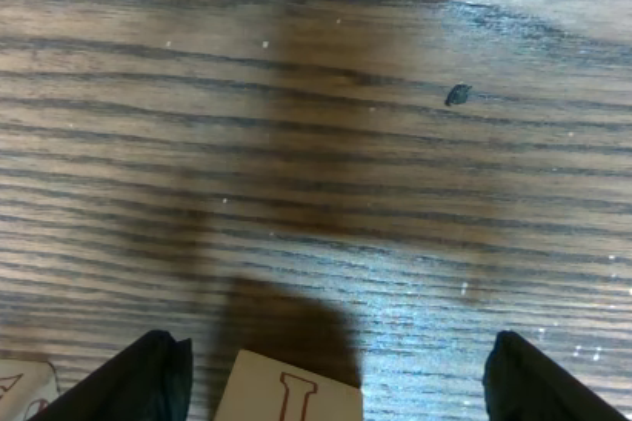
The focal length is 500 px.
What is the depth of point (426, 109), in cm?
9.7
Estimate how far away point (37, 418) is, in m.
0.06
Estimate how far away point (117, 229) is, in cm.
11.0
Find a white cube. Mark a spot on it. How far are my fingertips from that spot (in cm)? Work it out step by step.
Where the fingertips would meet: at (314, 360), depth ≈ 9.5 cm
White cube: at (289, 414), depth ≈ 10.3 cm
Forward = object depth - fingertip depth = 10.3 - 9.5 = 0.8 cm
Right of the fingertips ≈ -0.5 cm
Down from the fingertips ≈ 1.4 cm
Distance = sqrt(forward^2 + right^2 + down^2) = sqrt(0.8^2 + (-0.5)^2 + 1.4^2) = 1.7 cm
